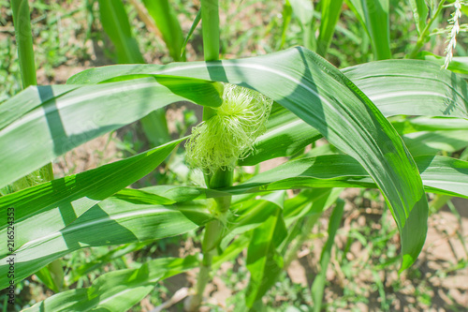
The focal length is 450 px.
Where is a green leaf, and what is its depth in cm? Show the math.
Position in the image: (328, 118)
Endpoints: (86, 70), (426, 202)
Size in the image = sqrt((426 - 86)^2 + (202 - 70)^2) = 365 px
Actual size: about 43.0 cm
Distance = focal length * actual size / size in the image = 450 * 43.0 / 365 = 53.0 cm
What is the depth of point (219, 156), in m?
0.60
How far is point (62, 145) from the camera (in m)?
0.43
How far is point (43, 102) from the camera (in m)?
0.45
